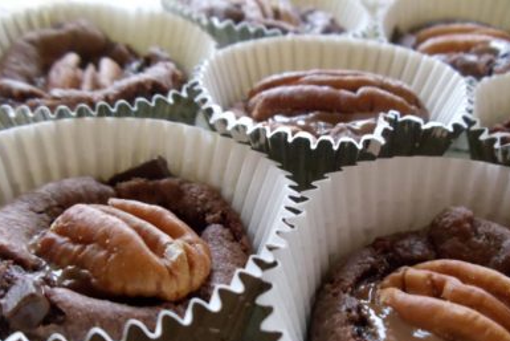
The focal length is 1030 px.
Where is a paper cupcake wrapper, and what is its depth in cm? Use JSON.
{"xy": [333, 55], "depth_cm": 19.5}
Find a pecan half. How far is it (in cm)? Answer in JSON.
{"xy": [330, 94], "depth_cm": 17.0}
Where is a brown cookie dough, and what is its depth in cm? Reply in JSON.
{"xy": [77, 70], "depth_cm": 18.7}
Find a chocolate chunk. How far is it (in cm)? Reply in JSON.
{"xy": [143, 171], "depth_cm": 15.9}
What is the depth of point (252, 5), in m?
0.209
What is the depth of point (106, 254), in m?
0.138
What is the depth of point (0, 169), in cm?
15.8
